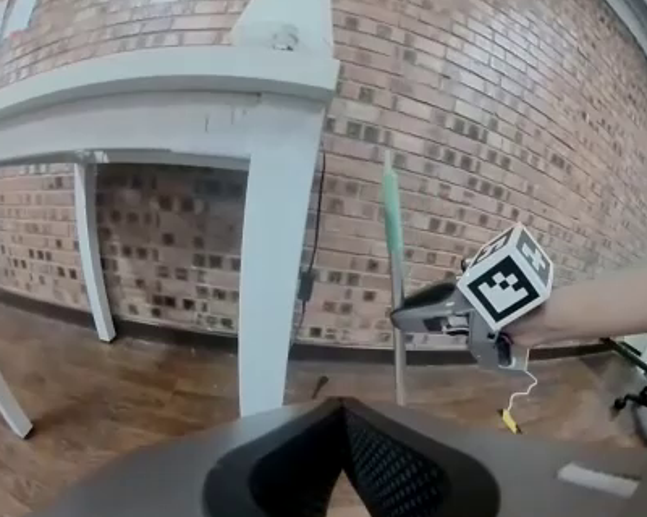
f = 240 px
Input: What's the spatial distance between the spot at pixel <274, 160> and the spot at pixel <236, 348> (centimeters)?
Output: 88.8 centimeters
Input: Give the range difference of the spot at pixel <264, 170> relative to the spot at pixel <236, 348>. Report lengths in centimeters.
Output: -71.5 centimeters
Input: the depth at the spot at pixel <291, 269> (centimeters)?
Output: 21.0 centimeters
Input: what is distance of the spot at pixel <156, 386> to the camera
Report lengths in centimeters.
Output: 66.6 centimeters
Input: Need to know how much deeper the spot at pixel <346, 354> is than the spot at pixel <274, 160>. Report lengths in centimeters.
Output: 75.9 centimeters
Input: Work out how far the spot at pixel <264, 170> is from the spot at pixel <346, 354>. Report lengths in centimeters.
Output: 89.8 centimeters
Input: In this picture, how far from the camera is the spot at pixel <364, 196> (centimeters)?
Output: 78.7 centimeters
